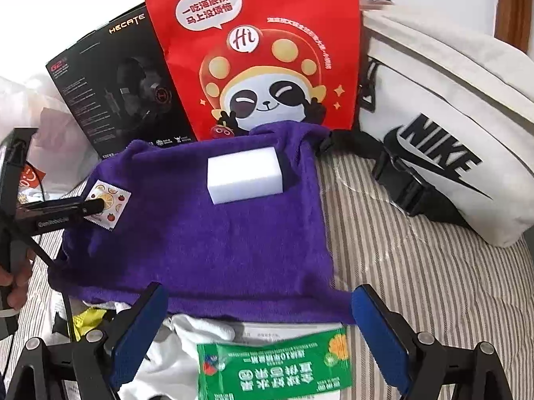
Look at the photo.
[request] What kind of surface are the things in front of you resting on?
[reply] A striped, quilted fabric surface, like a bed.
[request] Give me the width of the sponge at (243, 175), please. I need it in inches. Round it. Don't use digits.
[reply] Three inches
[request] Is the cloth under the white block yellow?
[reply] No, the cloth under the white block is purple.
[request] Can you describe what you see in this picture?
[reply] A white block lies on a purple cloth on a striped fabric surface, surrounded by a black box, a red bag with a cartoon panda, a white Nike bag and a green packet, while a gripper at the left holds a small patterned packet.
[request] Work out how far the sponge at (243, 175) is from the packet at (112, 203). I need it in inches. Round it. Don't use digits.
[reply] Eight inches
